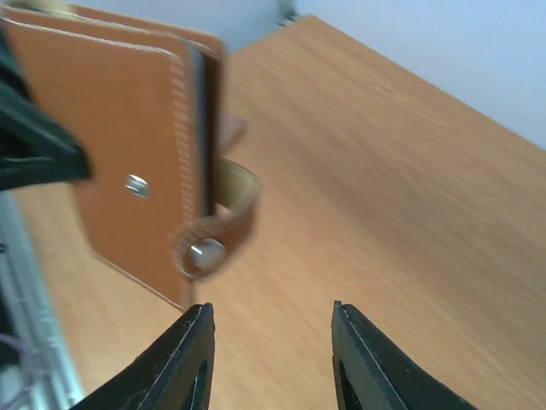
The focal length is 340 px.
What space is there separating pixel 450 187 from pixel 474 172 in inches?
1.89

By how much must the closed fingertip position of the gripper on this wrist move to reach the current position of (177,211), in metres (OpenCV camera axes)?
(-0.032, -0.031, 0.019)

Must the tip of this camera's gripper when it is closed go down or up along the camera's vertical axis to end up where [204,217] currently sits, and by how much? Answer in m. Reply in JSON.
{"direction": "up", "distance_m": 0.029}

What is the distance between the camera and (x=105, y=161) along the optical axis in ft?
0.40

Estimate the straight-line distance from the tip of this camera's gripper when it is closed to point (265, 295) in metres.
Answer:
0.34

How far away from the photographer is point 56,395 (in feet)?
1.27

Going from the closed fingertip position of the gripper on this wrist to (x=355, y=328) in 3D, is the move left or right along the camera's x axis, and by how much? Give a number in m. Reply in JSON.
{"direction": "right", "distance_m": 0.019}

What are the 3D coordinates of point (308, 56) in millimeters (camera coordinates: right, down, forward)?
(76, -294, 674)

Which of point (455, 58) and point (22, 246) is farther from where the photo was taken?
point (455, 58)

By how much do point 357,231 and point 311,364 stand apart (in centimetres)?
18.1

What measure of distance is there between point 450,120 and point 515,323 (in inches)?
12.72

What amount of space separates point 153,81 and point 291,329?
0.36 m

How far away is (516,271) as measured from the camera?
41.0 cm

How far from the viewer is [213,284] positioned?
0.44m

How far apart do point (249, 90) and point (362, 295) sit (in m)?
0.42

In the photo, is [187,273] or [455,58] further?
[455,58]

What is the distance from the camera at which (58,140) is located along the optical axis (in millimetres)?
123

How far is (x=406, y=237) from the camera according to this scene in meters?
0.45

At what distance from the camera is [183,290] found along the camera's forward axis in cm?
13.4

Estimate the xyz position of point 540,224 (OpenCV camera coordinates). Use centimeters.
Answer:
(35.7, 2.9, 43.9)

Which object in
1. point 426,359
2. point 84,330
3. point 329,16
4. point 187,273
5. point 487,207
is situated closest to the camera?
point 187,273

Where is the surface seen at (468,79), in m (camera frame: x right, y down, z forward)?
(0.322, -0.199, 0.540)

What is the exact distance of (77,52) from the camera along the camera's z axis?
0.325 ft

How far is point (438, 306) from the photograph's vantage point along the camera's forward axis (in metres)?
0.40

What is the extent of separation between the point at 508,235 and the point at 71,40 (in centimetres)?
50.9

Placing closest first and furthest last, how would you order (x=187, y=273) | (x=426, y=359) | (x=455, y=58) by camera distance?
(x=187, y=273)
(x=426, y=359)
(x=455, y=58)

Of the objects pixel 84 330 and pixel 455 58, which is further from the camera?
pixel 455 58
